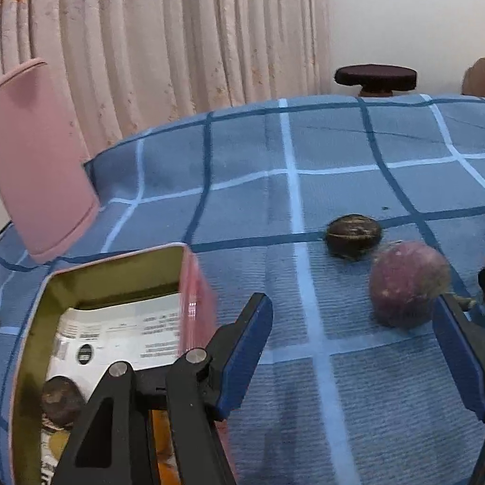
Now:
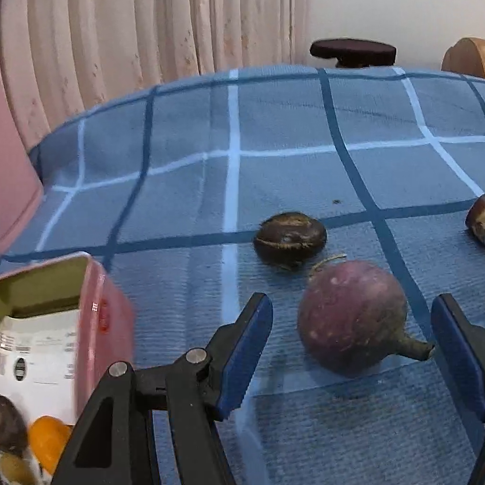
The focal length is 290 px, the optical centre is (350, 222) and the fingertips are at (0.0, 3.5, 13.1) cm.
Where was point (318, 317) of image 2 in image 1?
[389, 279]
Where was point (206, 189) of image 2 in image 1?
[271, 200]
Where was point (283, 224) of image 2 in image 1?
[348, 222]
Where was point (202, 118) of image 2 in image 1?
[258, 141]
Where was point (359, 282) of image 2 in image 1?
[417, 253]
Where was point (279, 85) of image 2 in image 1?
[324, 113]
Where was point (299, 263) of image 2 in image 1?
[363, 252]
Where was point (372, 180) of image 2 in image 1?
[411, 191]
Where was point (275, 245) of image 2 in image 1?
[345, 237]
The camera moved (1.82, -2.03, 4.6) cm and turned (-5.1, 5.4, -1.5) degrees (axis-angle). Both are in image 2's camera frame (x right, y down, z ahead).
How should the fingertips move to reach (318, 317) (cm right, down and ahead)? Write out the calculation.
Same point in image 1: (389, 279)
Lens distortion: small
With the camera's turn undone = (389, 279) rotated by (5.1, -5.4, 1.5) degrees = (360, 253)
Shift in y = 253 − 317 = -64 px
Pixels from centre = 253 − 222 = 31 px
Depth = (focal length × move down − pixels from centre × move ahead) ÷ shift = (290 × (-2.03) − 31 × 4.6) ÷ (-64) = (-588.7 − 142.6) ÷ (-64) = -731.3 ÷ (-64) = 11.4 cm
Right of the camera ≈ -1.3 cm
Down from the camera ≈ 3.9 cm
Offset = (right, down, depth) − fingertips = (-1.3, 3.9, 11.4) − (0.0, 3.5, 13.1) = (-1.3, 0.4, -1.7) cm
If I closed now, would that point be between the fingertips? yes
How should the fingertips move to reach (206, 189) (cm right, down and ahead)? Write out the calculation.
Same point in image 1: (271, 200)
Lens distortion: too large to triangulate
Depth ≈ 22.1 cm
Right of the camera ≈ -12.0 cm
Down from the camera ≈ -2.8 cm
Offset = (right, down, depth) − fingertips = (-12.0, -2.8, 22.1) − (0.0, 3.5, 13.1) = (-12.0, -6.3, 9.0) cm
If I closed now, would that point be between the fingertips? no
